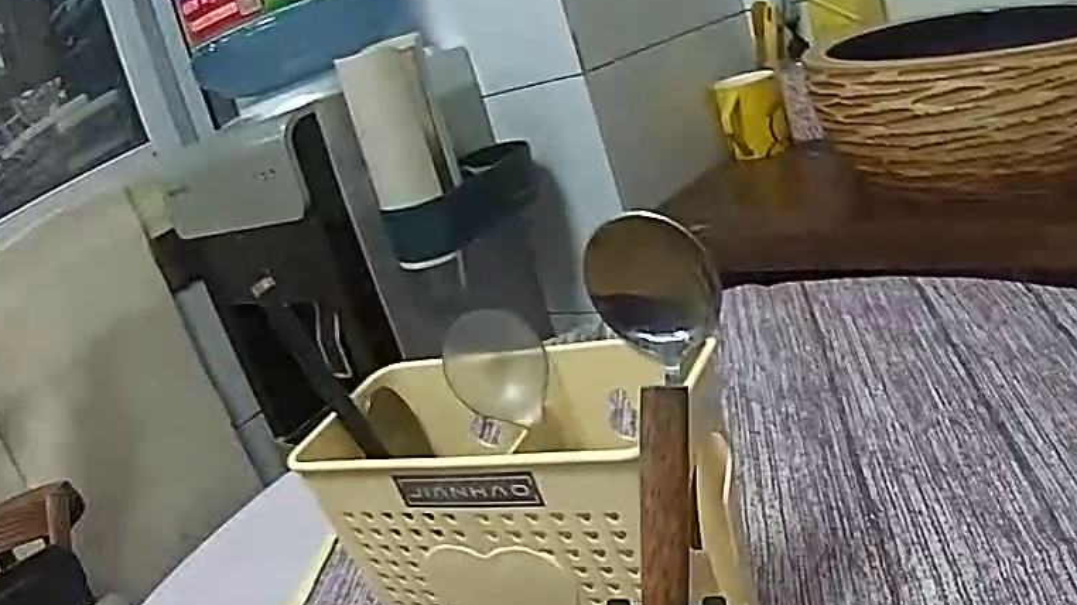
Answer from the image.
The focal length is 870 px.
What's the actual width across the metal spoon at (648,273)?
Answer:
4.8 centimetres.
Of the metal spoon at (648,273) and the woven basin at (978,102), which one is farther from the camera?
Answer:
The woven basin.
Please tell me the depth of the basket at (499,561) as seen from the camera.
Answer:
27.4 centimetres.
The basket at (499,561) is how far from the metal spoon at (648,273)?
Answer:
10.3 centimetres.
